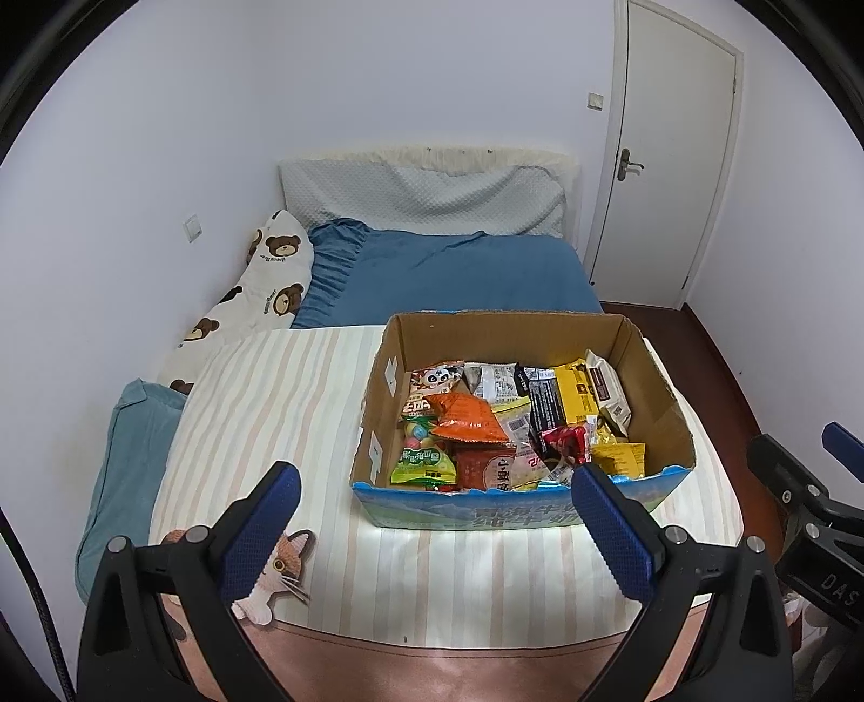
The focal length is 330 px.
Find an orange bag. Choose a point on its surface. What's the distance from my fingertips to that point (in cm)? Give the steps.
Where the fingertips would meet: at (433, 455), depth ≈ 13.1 cm
Orange bag: at (467, 419), depth ≈ 32.3 cm
Forward = object depth - fingertip depth = 32.3 - 13.1 = 19.2 cm
Right of the fingertips ≈ 3.3 cm
Down from the fingertips ≈ 1.5 cm
Distance = √(forward² + right² + down²) = √(19.2² + 3.3² + 1.5²) = 19.5 cm
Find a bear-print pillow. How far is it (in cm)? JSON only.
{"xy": [260, 292], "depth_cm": 109.1}
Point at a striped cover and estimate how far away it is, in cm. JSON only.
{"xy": [260, 422], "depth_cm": 43.2}
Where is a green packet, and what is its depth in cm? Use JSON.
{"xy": [424, 466], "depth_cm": 34.5}
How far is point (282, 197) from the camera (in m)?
1.378
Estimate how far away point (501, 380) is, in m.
0.414
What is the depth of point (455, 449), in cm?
34.9
